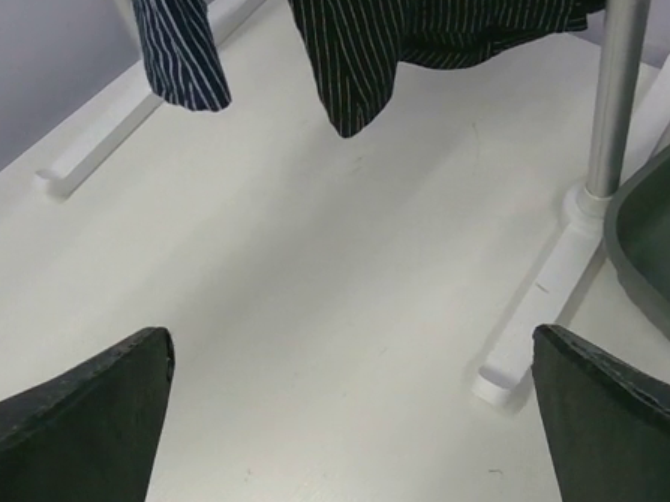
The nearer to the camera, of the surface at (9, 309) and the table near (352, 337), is the table near (352, 337).
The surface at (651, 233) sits 497mm from the camera.
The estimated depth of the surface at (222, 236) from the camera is 600mm.
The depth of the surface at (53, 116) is 805mm.
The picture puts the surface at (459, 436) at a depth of 454mm.
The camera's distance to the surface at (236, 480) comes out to 473mm.
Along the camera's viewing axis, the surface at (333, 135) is 638mm out.
